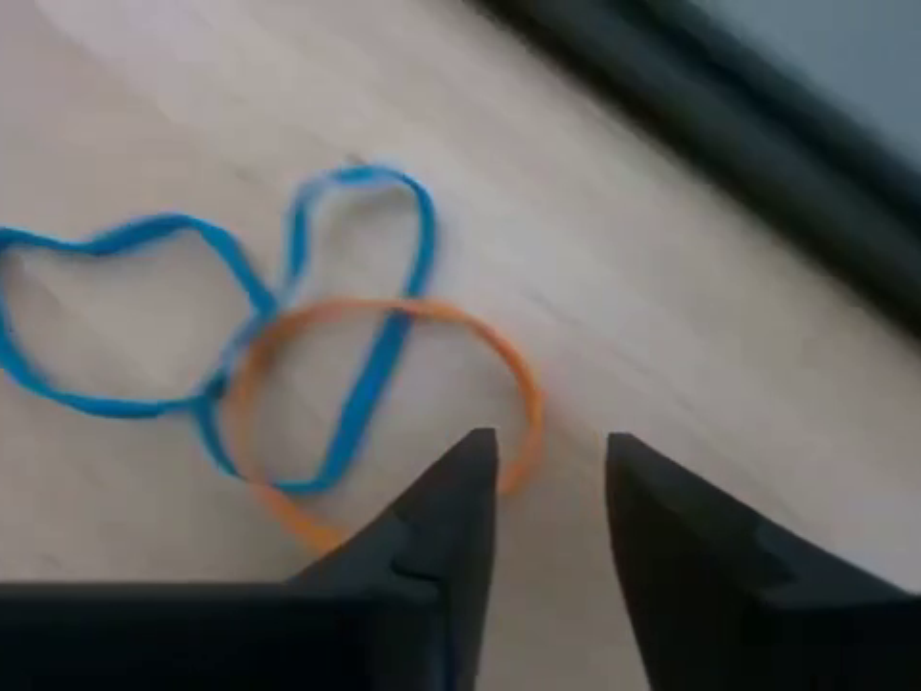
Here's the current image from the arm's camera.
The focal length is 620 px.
distance left right from fingers to the short orange stretch near (313, 530)? Roughly is fine.
It's 5 centimetres to the left.

Would moving the gripper 3 centimetres in its pointing direction leave it still before the short orange stretch near (313, 530)? Reply YES or NO.
NO.

Should the gripper go up or down in the onboard camera view so it's aimed squarely at the short orange stretch near (313, 530)?
Go down.

